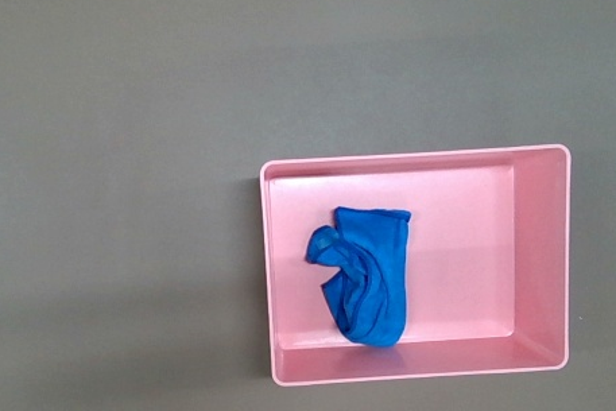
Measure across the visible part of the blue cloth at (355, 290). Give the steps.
Physical size ≈ 15.9 cm
Edges: (353, 341), (359, 211)
Size in pixels = sqrt((359 - 353)^2 + (341 - 211)^2) = 130 px
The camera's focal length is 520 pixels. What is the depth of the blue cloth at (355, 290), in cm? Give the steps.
Depth = focal length * physical size / size in pixels = 520 * 15.9 / 130 = 63.6 cm
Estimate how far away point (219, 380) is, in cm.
66.8
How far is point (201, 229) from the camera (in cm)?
64.4
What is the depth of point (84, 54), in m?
0.62
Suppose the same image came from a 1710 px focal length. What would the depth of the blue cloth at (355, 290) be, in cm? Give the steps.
Depth = focal length * physical size / size in pixels = 1710 * 15.9 / 130 = 209.1 cm
